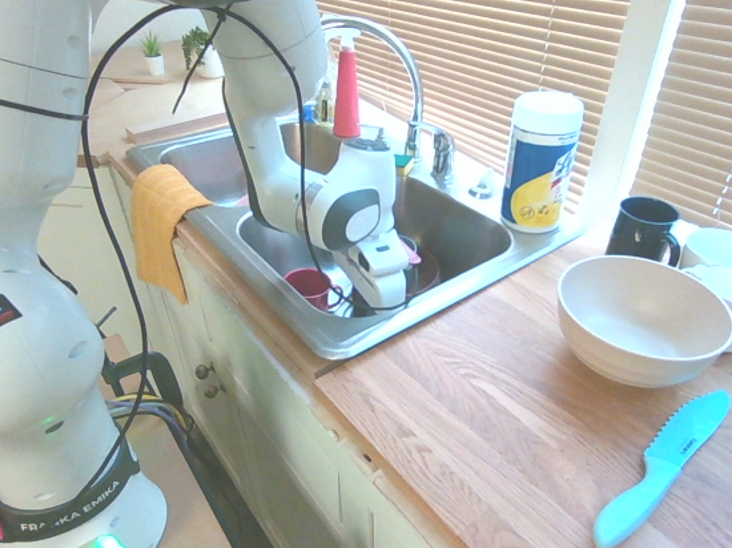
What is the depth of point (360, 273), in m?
0.844
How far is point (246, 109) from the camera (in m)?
0.573
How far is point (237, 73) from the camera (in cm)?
52.0
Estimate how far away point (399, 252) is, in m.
0.784
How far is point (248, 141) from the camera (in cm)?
65.1
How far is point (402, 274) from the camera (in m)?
0.788
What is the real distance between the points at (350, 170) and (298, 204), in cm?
8.2
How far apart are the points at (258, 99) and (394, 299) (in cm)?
36.4
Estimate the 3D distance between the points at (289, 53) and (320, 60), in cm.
3.9
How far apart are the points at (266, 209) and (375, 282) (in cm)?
18.7
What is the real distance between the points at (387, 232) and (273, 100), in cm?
30.7
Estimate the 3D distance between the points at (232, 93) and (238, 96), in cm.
1.8
